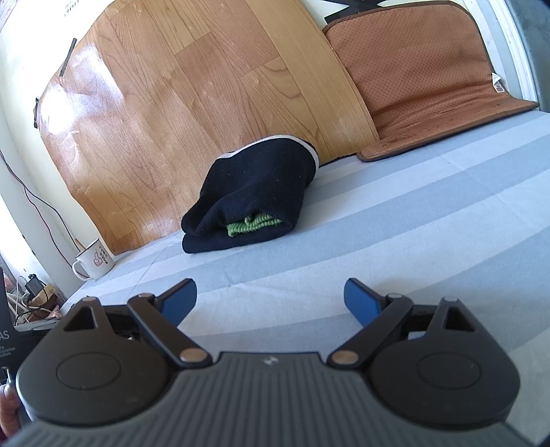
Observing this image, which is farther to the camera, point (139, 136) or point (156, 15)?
point (139, 136)

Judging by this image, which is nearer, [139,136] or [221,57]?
[221,57]

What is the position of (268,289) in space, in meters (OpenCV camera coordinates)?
(-0.001, 0.058, 0.211)

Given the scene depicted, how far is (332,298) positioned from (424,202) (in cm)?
12.3

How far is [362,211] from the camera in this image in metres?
0.24

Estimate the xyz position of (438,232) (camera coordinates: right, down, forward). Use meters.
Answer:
(0.125, 0.010, 0.161)

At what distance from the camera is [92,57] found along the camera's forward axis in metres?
0.40

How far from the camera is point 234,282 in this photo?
24.5cm

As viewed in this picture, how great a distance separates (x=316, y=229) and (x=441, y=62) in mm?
418

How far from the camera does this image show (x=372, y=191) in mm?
268

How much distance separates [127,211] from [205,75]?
0.40 metres

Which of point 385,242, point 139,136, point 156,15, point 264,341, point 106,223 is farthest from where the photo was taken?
point 106,223

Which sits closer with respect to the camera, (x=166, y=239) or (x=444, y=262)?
(x=444, y=262)

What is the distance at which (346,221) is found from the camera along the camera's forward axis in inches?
9.51

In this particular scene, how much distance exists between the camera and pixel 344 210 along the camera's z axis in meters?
0.26

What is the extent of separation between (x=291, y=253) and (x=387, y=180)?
0.471 ft

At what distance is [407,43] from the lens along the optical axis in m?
0.33

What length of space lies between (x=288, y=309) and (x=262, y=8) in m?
0.49

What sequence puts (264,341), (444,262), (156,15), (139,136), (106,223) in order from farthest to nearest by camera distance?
(106,223)
(139,136)
(156,15)
(264,341)
(444,262)

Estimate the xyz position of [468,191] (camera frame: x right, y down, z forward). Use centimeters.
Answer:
(17.6, -2.6, 17.5)

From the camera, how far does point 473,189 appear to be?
172 mm

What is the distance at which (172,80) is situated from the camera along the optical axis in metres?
0.44

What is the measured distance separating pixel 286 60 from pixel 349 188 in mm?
273
